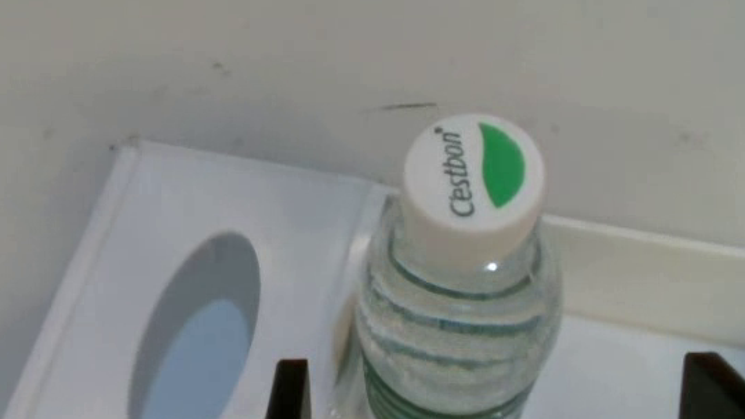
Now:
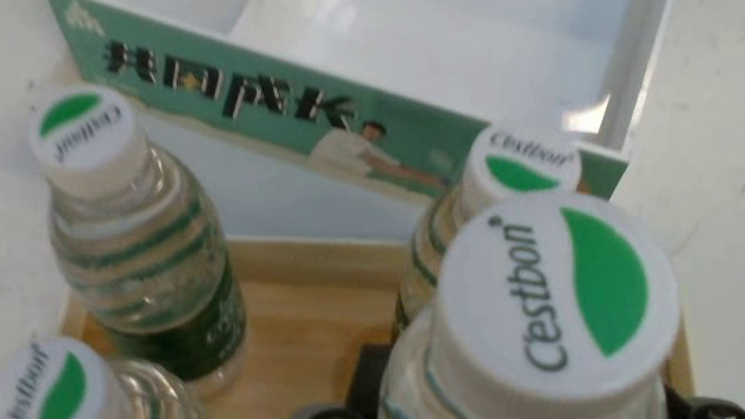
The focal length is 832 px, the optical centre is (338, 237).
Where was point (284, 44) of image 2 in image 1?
out of view
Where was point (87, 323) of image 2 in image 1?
out of view
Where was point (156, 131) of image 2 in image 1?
out of view
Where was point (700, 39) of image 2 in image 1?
out of view
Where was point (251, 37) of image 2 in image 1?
out of view
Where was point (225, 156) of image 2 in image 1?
out of view
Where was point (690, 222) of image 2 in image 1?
out of view
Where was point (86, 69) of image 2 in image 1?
out of view
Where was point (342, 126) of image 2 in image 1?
out of view
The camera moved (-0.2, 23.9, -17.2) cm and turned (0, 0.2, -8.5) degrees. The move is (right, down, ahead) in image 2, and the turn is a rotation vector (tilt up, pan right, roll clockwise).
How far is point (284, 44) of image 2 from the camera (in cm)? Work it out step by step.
Same point in image 1: out of view, so can't triangulate
Depth: about 48.5 cm
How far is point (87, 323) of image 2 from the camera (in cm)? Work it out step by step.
Same point in image 1: out of view, so can't triangulate
Depth: about 41.9 cm
